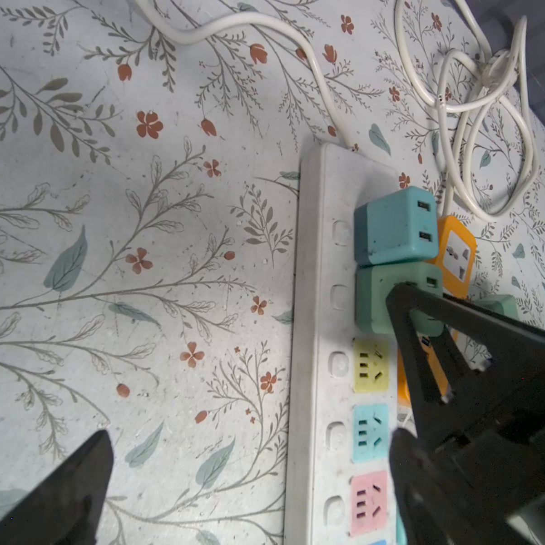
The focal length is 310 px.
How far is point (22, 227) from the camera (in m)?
0.16
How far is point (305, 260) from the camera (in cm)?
21.4
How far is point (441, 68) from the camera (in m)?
0.32
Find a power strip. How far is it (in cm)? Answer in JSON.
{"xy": [342, 507], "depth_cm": 19.4}
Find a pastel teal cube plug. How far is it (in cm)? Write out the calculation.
Position in the image: (396, 222)
Edge pixels: (391, 193), (398, 262)
Span in the image = √((398 - 391)² + (262 - 193)²) = 69 px
Physical span ≈ 4.1 cm
Distance = focal length × physical span / span in the image = 310 × 4.1 / 69 = 18.4 cm
